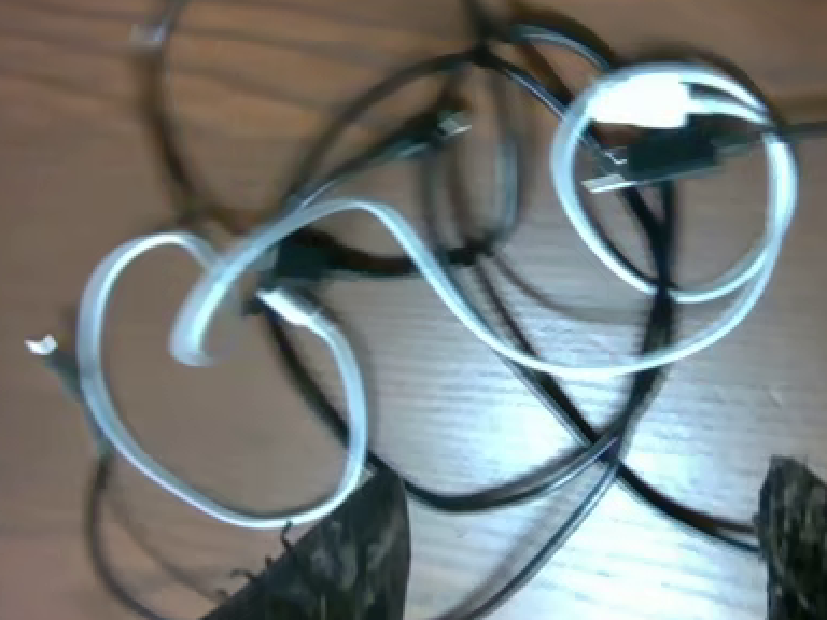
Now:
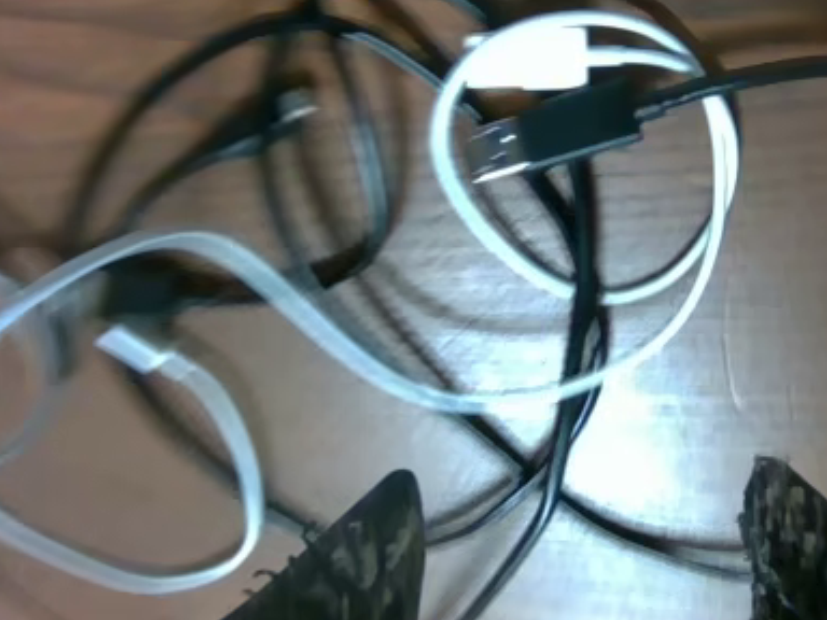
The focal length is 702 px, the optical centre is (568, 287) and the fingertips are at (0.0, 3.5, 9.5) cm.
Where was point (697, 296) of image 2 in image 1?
[753, 301]
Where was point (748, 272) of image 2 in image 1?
[792, 287]
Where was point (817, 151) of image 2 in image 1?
out of view
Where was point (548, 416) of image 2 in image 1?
[618, 396]
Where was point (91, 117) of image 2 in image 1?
[291, 121]
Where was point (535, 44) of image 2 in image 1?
[649, 90]
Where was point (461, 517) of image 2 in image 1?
[531, 480]
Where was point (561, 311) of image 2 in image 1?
[641, 306]
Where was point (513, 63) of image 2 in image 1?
[630, 105]
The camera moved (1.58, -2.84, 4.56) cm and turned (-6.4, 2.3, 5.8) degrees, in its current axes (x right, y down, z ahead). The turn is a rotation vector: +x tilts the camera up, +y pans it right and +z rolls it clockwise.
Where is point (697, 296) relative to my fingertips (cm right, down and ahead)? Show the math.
Match in image 1: (753, 301)
Lens distortion: small
With the camera's turn undone = (753, 301) rotated by (6.4, -2.3, -5.8) degrees = (721, 205)
Parallax in y = 205 − 296 = -91 px
Pixels from centre = 205 − 287 = -82 px
Depth = (focal length × move down − pixels from centre × move ahead) / parallax = (702 × (-2.84) − (-82) × 4.56) / (-91) = (-1993.68 − (-373.92)) / (-91) = -1619.76 / (-91) = 17.8 cm
Right of the camera = (x − centre x) × depth / focal length = (697 − 568) × 17.8 / 702 = 3.3 cm
Down from the camera = (y − centre y) × depth / focal length = (296 − 287) × 17.8 / 702 = 0.2 cm
From the fingertips = (right, down, depth) − fingertips = (3.3, 0.2, 17.8) − (0.0, 3.5, 9.5) = (3.3, -3.3, 8.3) cm
If I closed now, would that point be between the fingertips? no
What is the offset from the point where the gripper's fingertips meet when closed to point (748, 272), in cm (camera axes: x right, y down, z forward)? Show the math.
Match in image 1: (792, 287)
Lens distortion: small
With the camera's turn undone = (792, 287) rotated by (6.4, -2.3, -5.8) degrees = (758, 188)
Parallax in y = 188 − 272 = -84 px
Pixels from centre = 188 − 287 = -99 px
Depth = (focal length × move down − pixels from centre × move ahead) / parallax = (702 × (-2.84) − (-99) × 4.56) / (-84) = (-1993.68 − (-451.44)) / (-84) = -1542.24 / (-84) = 18.4 cm
Right of the camera = (x − centre x) × depth / focal length = (748 − 568) × 18.4 / 702 = 4.7 cm
Down from the camera = (y − centre y) × depth / focal length = (272 − 287) × 18.4 / 702 = -0.4 cm
From the fingertips = (right, down, depth) − fingertips = (4.7, -0.4, 18.4) − (0.0, 3.5, 9.5) = (4.7, -3.9, 8.9) cm
If I closed now, would that point be between the fingertips? no
